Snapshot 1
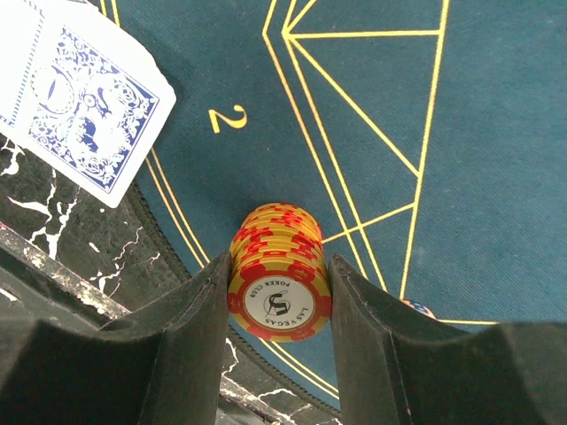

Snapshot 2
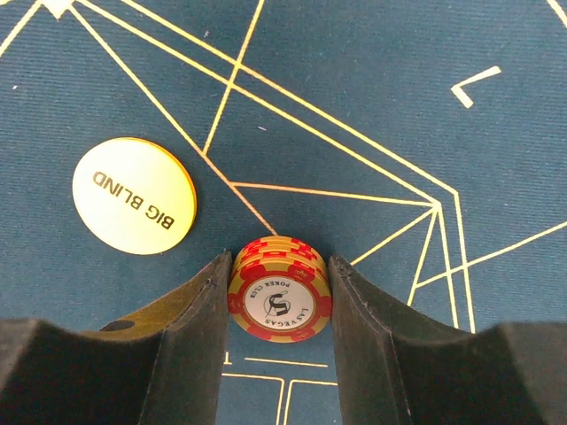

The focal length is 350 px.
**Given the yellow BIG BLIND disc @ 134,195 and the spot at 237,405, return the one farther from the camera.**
The spot at 237,405

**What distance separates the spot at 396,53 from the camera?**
4.7 in

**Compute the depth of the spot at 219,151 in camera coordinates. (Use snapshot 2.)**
5.2 in

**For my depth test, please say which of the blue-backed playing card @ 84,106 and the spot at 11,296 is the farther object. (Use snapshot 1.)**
The spot at 11,296

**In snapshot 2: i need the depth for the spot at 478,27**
4.5 in

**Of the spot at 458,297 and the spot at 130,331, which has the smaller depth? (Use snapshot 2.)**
The spot at 130,331

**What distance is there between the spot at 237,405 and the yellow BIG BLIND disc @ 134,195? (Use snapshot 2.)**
4.7 in

